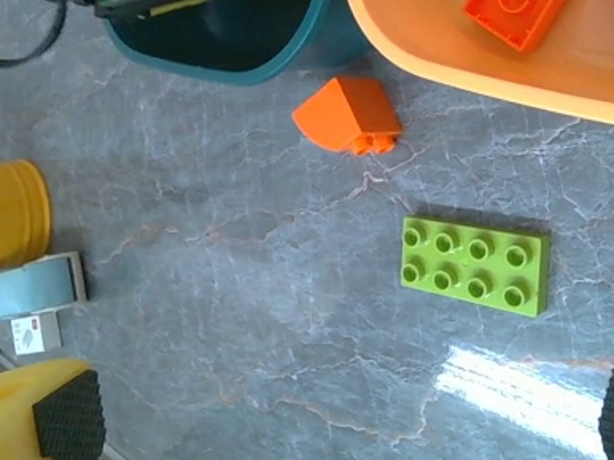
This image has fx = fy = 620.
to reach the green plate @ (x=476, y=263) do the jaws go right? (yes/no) Yes.
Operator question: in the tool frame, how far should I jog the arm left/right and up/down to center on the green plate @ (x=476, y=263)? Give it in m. 0.052 m to the right, 0.079 m down.
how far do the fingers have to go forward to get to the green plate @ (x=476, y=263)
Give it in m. 0.141 m.
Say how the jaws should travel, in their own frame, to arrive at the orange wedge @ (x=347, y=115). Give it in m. 0.001 m to the left, 0.029 m down, 0.178 m forward.
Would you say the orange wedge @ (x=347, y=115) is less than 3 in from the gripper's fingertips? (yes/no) No.
